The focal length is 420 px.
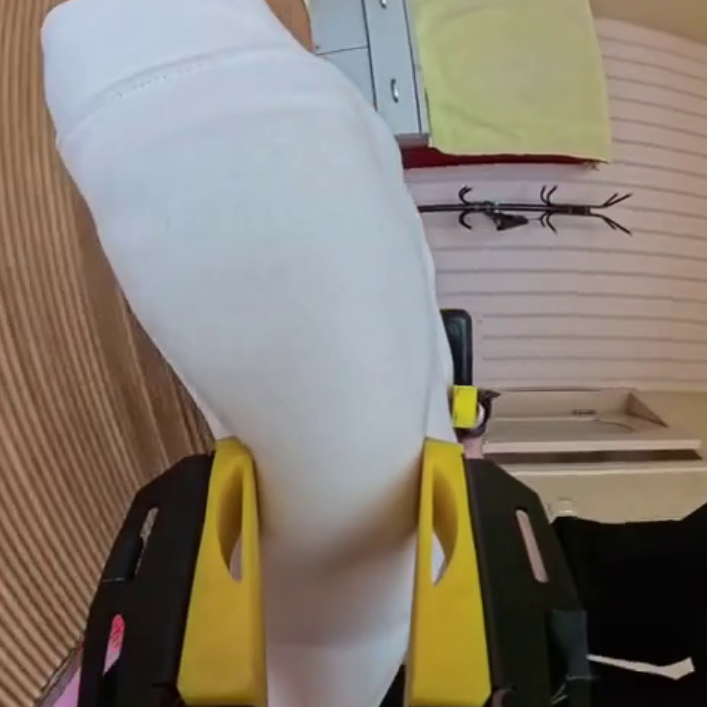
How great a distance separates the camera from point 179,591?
67 millimetres

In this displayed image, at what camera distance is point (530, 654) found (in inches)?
2.24

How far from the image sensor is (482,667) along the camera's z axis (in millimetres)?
55

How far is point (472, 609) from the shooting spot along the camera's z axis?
0.066 metres

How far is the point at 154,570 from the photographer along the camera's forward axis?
71 mm

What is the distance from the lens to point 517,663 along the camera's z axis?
56mm

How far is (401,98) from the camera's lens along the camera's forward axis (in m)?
1.392

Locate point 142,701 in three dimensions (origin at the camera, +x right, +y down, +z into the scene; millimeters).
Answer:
(-35, 55, 47)

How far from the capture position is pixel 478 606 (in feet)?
0.218

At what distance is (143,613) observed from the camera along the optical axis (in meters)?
0.062
